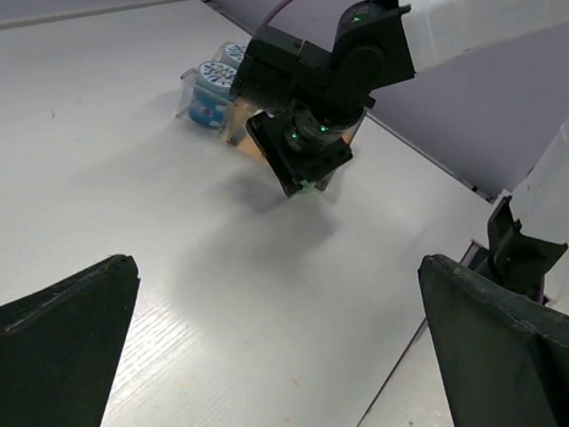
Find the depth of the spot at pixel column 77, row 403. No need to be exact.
4 in
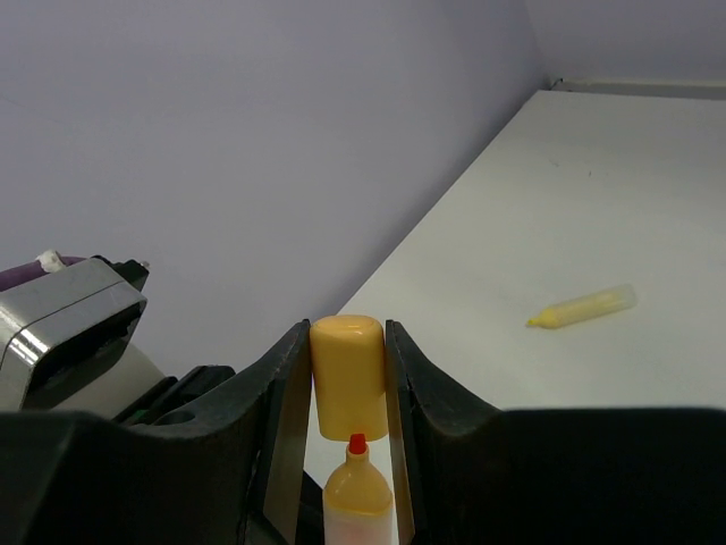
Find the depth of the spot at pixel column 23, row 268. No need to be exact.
5 in
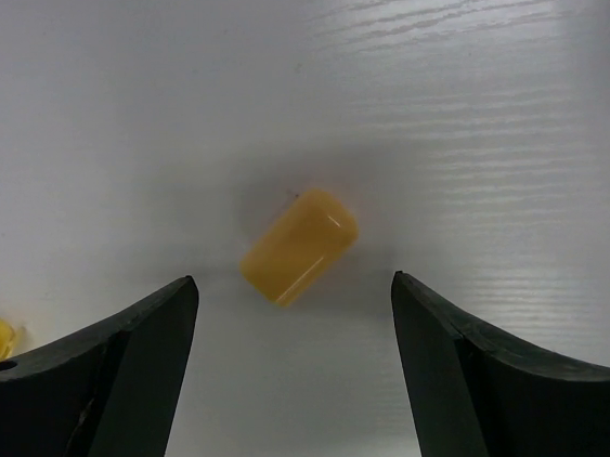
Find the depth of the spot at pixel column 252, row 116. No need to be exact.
6 in
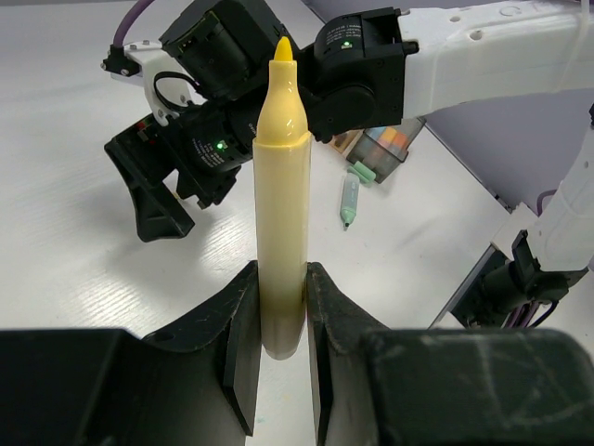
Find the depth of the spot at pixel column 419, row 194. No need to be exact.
25 in
